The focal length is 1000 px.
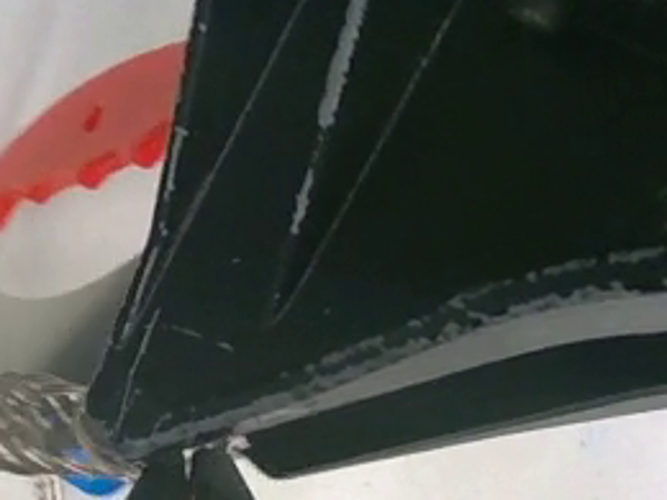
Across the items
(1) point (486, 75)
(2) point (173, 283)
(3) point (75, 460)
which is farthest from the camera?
(3) point (75, 460)

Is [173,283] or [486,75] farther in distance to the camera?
[173,283]

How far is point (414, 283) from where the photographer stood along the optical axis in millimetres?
109

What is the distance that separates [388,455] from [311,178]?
0.172 feet

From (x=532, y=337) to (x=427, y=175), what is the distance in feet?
0.067

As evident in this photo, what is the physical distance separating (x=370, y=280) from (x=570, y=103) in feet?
0.091

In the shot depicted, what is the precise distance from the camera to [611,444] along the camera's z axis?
1.379ft

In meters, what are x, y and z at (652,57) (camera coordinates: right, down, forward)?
(0.028, -0.017, 0.096)

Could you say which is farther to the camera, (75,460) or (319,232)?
(75,460)

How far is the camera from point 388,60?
0.112m

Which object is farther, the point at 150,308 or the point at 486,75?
the point at 150,308

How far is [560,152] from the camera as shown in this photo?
0.101m

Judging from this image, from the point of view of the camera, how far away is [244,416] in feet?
0.405

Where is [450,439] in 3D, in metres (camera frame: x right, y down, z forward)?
(0.017, 0.028, 0.146)

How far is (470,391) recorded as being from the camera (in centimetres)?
14.2

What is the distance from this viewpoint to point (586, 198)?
3.89 inches

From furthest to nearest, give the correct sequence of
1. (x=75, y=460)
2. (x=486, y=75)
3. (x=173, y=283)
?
(x=75, y=460), (x=173, y=283), (x=486, y=75)

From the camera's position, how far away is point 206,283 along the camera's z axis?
128mm

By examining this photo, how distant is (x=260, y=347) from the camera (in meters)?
0.121

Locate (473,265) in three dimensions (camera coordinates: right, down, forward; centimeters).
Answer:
(1.4, 0.2, 10.5)

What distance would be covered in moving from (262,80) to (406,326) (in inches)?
1.50

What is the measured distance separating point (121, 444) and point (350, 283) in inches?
1.72
